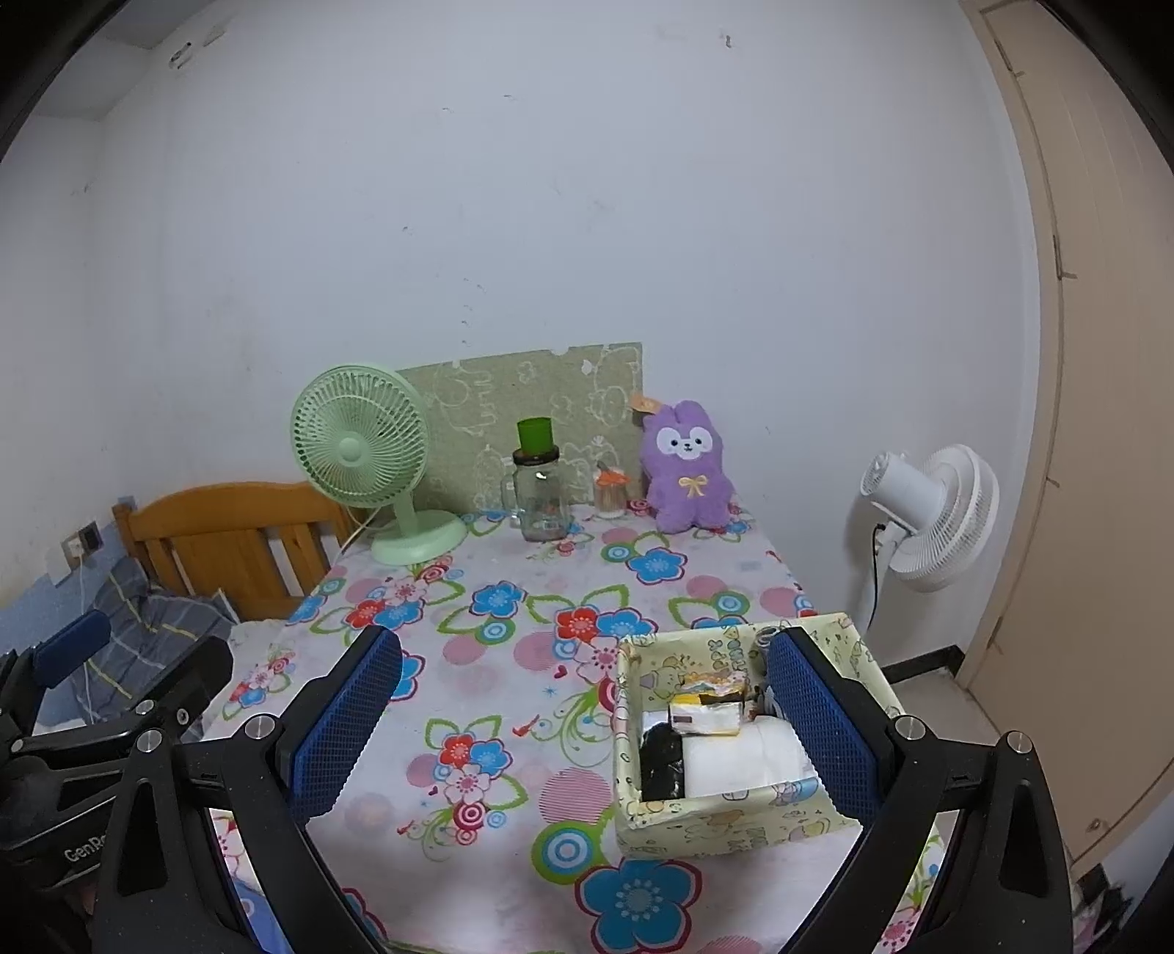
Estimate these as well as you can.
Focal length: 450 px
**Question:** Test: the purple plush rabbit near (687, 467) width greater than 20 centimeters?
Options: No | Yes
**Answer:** No

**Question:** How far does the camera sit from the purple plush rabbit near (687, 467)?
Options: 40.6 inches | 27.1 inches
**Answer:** 27.1 inches

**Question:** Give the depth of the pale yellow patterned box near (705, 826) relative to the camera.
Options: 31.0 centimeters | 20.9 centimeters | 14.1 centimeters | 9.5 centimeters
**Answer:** 20.9 centimeters

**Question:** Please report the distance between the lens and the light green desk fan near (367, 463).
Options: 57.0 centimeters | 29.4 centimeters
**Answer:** 57.0 centimeters

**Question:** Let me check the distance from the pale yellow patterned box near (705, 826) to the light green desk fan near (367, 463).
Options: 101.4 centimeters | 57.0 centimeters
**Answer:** 57.0 centimeters

